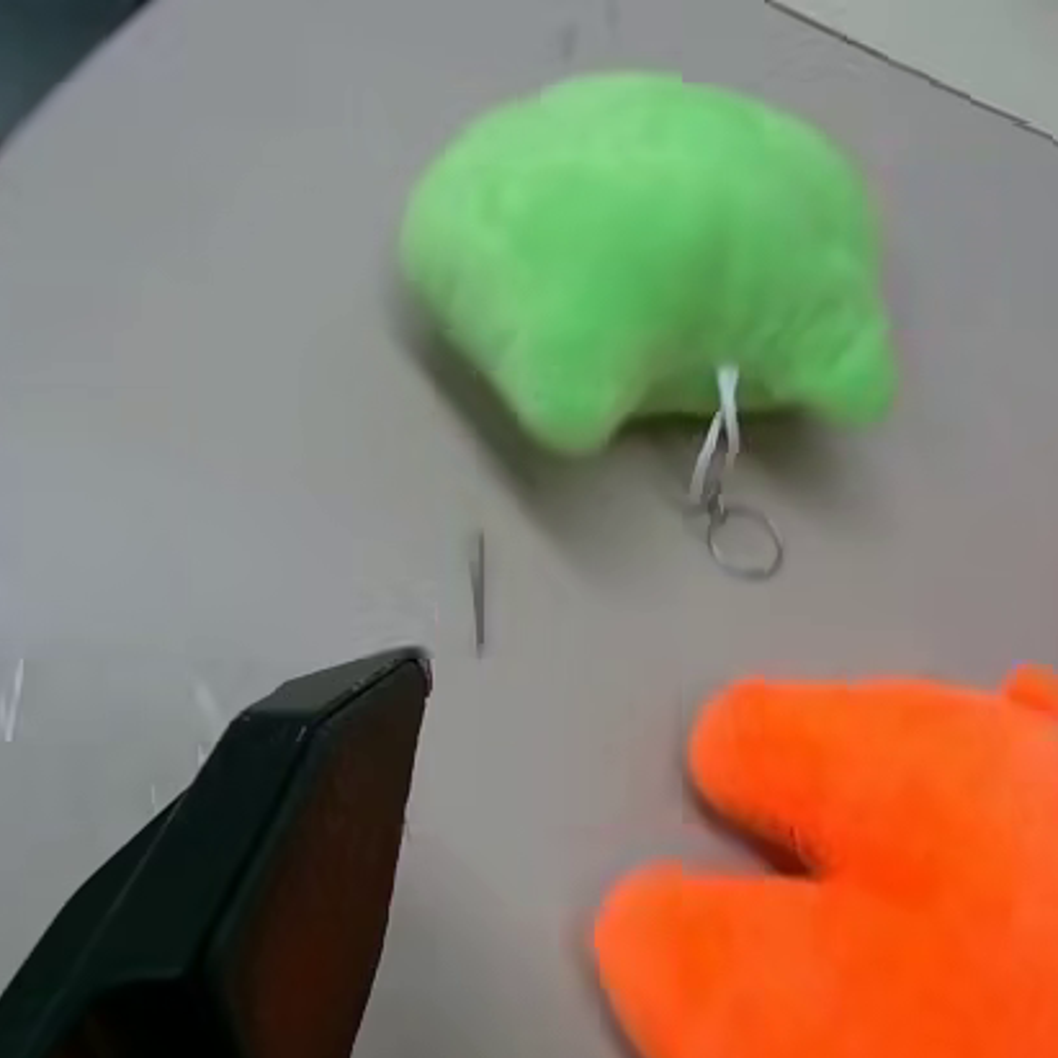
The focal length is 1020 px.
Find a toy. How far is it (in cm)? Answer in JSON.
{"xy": [626, 232], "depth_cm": 18.8}
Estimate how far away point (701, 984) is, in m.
0.16
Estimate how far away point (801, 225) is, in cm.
20.4
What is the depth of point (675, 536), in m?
0.21
